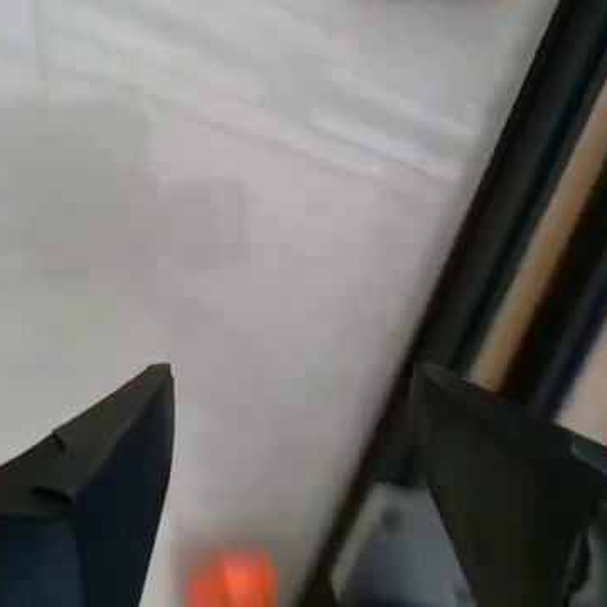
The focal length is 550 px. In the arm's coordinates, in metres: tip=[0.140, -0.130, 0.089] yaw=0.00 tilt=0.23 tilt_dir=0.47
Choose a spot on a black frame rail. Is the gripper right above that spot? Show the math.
Black frame rail: pixel (604, 236)
Going straight down, the gripper lands at: (223, 286)
Error right in the image ≈ 0.168 m
Error up in the image ≈ 0.014 m
Image right, in the arm's axes = (cos(yaw), sin(yaw)) = (cos(0.00), sin(0.00)) = (1.000, 0.000)
Image up, in the arm's axes = (-sin(yaw), cos(yaw)) = (0.000, 1.000)
Move = error right * image right + error up * image up = 0.168 * (1.000, 0.000) + 0.014 * (0.000, 1.000) = (0.168, 0.014) m
Target = tip + move = (0.140, -0.130) + (0.168, 0.014) = (0.308, -0.116) m
Distance to move = sqrt(0.168^2 + 0.014^2) = 0.169 m
Lined up (within 0.02 m)? 0.169 >= 0.02, so no
